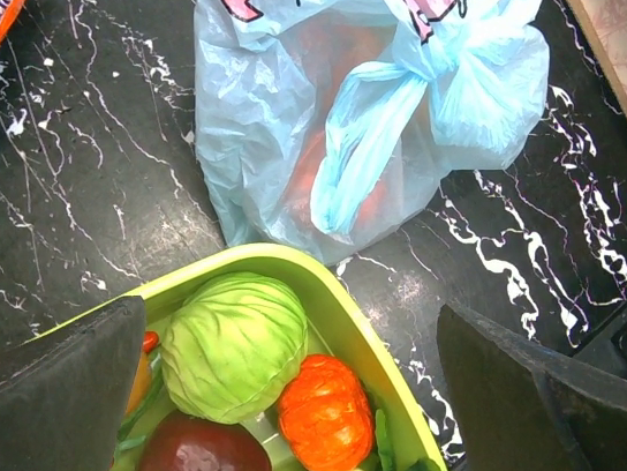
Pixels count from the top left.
> I'd like the distance from the camera to the green tray at 359,315. Measure in centimetres. Round it.
Approx. 32cm.
> Is the bag at 359,96 at less than 40cm from the camera?
Yep.
> Which is at a greater distance from the camera, the spot at 197,360 or the spot at 107,401?
The spot at 197,360.
> Between the spot at 110,374 and the spot at 551,158, which is further from where the shot was taken?
The spot at 551,158.
> hey which is further back, the spot at 310,72 or the spot at 30,281
The spot at 30,281.
> Camera distance of the spot at 73,193? Measure in centimetres. Round it.
Approx. 36cm.
> Using depth, how far is the bag at 359,96 from the green tray at 359,315? Measure in centimetres. Round it.
Approx. 14cm.
